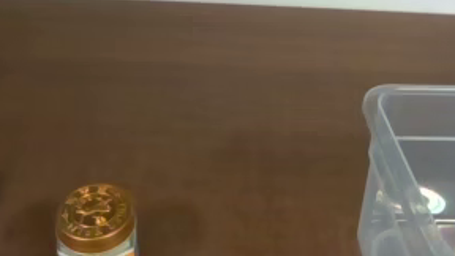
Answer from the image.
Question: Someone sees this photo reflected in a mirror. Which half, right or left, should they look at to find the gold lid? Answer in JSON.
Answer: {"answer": "right"}

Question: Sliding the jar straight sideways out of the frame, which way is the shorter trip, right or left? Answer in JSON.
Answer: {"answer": "left"}

